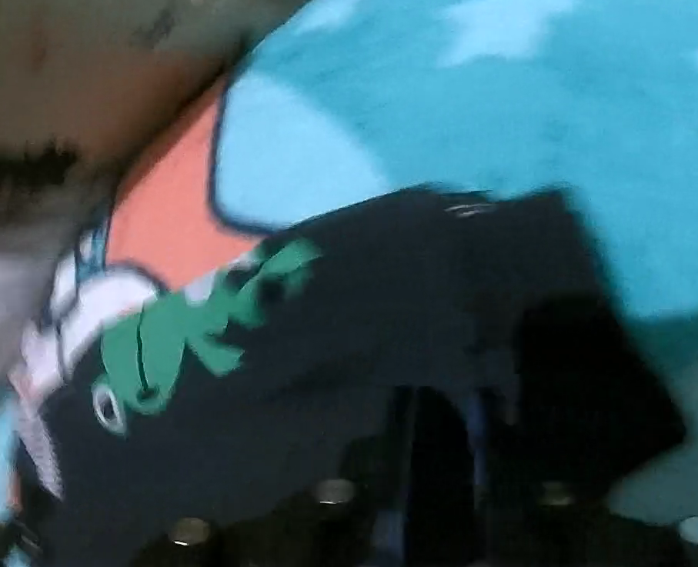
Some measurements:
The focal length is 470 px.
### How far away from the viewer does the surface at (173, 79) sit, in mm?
I'd say 279 millimetres.

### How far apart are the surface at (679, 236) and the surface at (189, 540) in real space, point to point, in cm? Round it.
I get 13 centimetres.

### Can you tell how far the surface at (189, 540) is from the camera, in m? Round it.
Depth: 0.07 metres.

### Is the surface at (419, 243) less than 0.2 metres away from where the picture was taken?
Yes.

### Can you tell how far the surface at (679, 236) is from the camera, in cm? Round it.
Around 10 centimetres.

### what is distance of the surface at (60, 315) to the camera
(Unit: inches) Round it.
14 inches from the camera.

